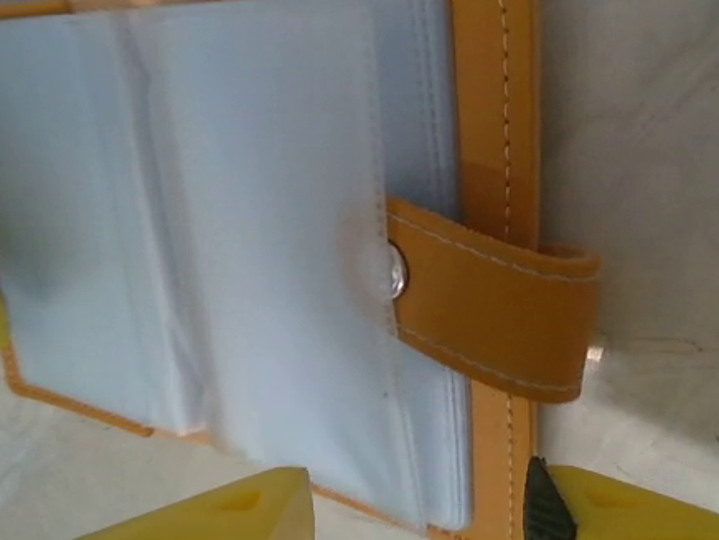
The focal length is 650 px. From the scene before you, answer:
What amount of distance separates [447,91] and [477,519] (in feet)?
0.243

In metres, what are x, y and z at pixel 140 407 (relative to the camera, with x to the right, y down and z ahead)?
(-0.053, 0.033, 0.162)

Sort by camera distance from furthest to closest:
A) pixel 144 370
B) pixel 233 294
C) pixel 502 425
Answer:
pixel 144 370 > pixel 233 294 > pixel 502 425

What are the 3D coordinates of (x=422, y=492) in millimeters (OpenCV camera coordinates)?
(11, 39, 115)

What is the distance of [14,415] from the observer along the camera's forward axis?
0.763ft

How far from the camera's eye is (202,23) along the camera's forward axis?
107 millimetres

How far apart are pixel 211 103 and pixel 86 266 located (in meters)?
0.063

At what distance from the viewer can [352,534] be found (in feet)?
0.498

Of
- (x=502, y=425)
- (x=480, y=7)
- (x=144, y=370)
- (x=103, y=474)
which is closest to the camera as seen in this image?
(x=480, y=7)

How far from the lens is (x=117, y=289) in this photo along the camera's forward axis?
15.1 centimetres

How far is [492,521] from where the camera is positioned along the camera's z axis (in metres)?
0.113

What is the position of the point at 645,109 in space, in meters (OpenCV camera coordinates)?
(0.039, -0.022, 0.085)

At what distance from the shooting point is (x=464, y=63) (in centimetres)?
8.7

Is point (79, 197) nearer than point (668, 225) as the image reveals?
No

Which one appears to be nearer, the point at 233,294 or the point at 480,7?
the point at 480,7

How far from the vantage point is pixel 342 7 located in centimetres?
8.9

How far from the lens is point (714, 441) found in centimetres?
9.5

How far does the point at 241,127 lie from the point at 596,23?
0.191 ft

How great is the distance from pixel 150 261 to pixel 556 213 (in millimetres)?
86

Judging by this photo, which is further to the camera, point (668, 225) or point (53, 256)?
point (53, 256)

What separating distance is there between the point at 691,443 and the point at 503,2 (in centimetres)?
7.2

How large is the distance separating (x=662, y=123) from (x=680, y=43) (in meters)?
0.010

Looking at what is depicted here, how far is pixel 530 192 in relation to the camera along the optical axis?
0.090m
